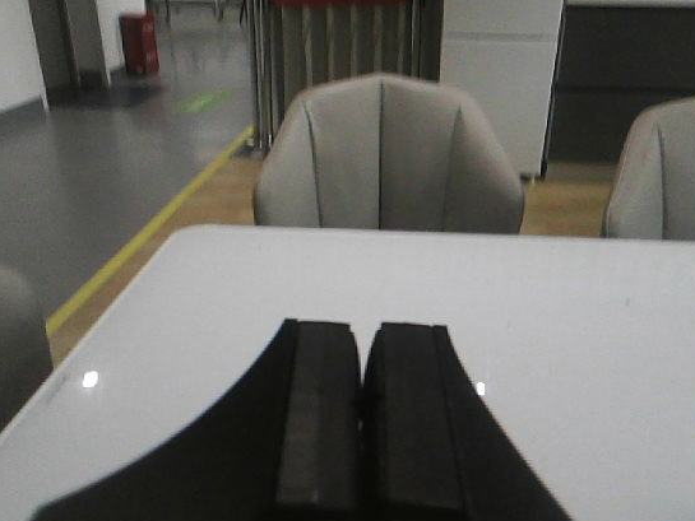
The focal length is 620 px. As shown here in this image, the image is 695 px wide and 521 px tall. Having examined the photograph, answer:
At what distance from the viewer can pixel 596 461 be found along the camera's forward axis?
52.1 cm

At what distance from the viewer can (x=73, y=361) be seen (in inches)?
25.89

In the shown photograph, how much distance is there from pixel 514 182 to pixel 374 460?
104.5 cm

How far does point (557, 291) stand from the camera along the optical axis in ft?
2.548

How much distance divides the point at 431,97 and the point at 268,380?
1.107 m

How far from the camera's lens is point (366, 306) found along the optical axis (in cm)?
75.0

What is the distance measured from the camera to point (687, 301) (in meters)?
0.750

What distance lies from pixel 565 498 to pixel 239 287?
45.5cm

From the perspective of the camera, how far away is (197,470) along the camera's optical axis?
75 millimetres

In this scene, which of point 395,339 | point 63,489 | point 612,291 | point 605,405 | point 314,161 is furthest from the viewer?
point 314,161

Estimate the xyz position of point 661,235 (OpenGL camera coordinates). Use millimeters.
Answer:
(522, 43, -1032)

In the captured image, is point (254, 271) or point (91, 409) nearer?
point (91, 409)

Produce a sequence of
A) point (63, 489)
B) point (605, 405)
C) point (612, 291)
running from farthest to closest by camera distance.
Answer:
point (612, 291), point (605, 405), point (63, 489)

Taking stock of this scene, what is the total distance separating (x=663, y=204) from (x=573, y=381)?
0.556 m

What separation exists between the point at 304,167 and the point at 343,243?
264mm

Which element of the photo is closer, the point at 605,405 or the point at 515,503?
the point at 515,503

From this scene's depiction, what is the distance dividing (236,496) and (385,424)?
24mm

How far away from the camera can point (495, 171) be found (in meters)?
1.081

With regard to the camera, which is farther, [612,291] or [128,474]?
[612,291]

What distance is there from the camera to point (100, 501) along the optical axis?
68mm

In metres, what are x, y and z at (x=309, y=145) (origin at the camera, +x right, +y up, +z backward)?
(-0.069, 0.207, -1.119)

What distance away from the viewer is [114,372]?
639 mm

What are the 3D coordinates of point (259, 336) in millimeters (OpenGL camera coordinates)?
(-96, -83, -695)
